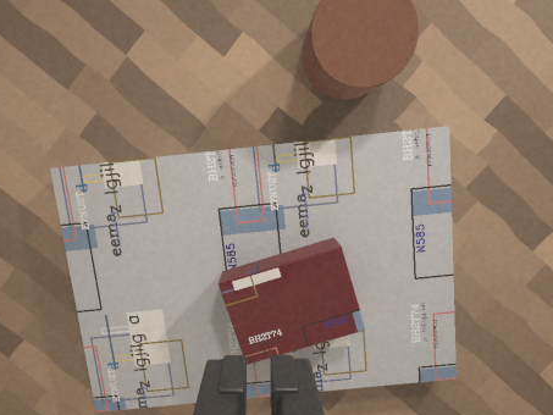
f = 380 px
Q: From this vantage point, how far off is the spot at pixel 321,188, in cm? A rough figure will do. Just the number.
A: 23
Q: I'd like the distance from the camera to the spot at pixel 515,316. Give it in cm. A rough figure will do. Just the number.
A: 26
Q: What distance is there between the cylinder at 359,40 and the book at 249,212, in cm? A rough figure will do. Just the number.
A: 11
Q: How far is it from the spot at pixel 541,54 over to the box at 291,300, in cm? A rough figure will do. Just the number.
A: 21
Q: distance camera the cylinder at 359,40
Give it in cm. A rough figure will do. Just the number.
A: 19
